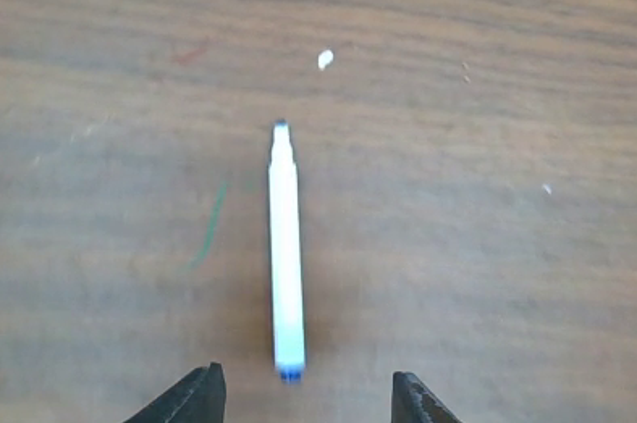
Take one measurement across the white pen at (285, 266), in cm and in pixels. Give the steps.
Real size ≈ 8.7 cm
Endpoints: (280, 121), (290, 381)
Size in the image = sqrt((290 - 280)^2 + (381 - 121)^2) = 260 px
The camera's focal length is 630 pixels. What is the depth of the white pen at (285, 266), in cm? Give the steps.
Depth = focal length * real size / size in the image = 630 * 8.7 / 260 = 21.1 cm
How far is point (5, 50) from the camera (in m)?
0.197
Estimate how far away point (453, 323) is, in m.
0.223
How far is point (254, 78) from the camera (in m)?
0.207
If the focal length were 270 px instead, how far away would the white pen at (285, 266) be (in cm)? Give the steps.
Depth = focal length * real size / size in the image = 270 * 8.7 / 260 = 9.0 cm
